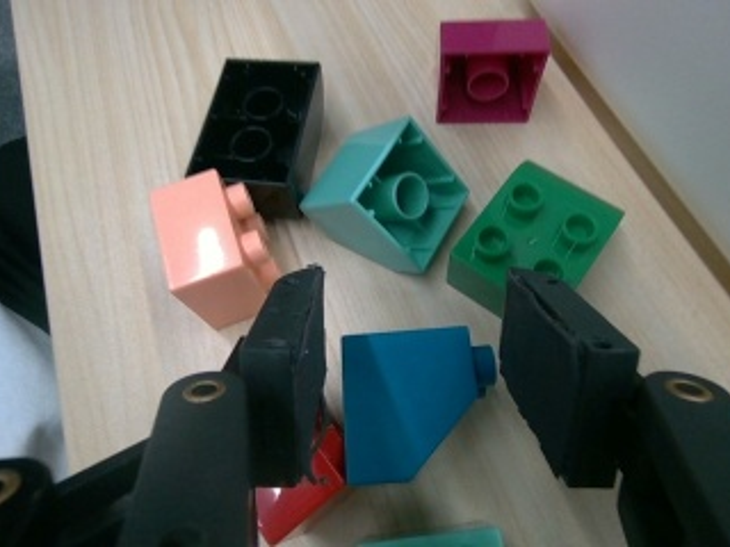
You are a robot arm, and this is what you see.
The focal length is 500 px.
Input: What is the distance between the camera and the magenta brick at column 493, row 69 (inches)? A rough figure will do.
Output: 6 inches.
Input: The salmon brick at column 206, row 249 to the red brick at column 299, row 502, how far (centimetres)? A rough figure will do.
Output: 6 centimetres.
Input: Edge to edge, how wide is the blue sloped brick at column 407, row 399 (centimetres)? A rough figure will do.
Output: 3 centimetres.
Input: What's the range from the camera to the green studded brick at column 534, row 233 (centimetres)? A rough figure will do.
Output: 13 centimetres.
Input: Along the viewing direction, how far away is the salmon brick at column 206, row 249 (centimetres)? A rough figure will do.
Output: 12 centimetres.
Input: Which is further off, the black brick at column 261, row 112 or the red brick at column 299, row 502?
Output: The black brick.
